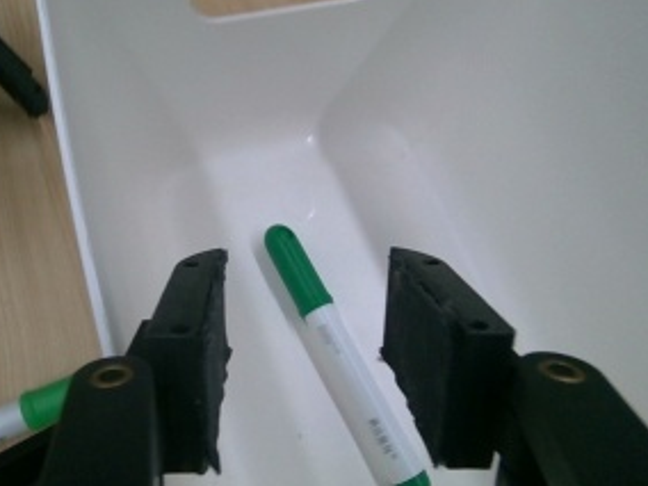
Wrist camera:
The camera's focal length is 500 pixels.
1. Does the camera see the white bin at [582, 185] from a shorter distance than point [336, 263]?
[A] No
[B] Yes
B
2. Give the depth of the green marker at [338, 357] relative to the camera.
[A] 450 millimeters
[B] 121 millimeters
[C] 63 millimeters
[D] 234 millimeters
D
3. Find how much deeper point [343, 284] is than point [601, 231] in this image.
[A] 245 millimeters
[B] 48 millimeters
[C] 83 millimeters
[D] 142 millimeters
B
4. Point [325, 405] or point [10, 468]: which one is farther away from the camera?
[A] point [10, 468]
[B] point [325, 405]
B
